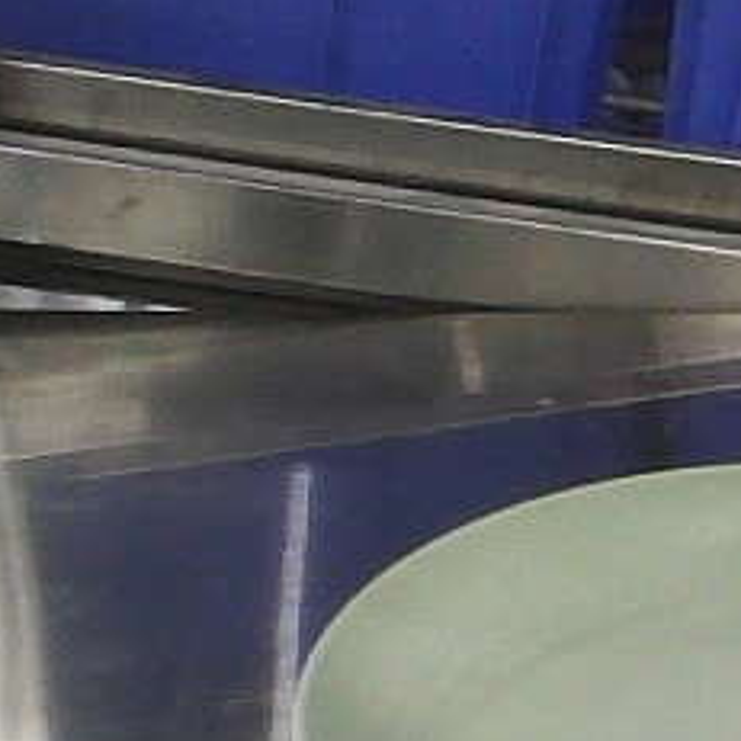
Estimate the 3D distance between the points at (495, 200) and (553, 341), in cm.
7.3
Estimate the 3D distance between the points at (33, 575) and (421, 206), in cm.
26.3
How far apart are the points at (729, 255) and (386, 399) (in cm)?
16.4
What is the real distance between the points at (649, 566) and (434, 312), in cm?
29.2
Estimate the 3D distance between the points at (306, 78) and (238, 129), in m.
0.089
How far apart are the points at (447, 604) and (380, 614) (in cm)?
2.4
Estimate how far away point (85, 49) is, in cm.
75.1
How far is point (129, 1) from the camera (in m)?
0.742
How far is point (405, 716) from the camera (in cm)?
34.8
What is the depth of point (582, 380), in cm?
68.1
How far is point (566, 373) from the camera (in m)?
0.681
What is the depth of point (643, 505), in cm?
41.2
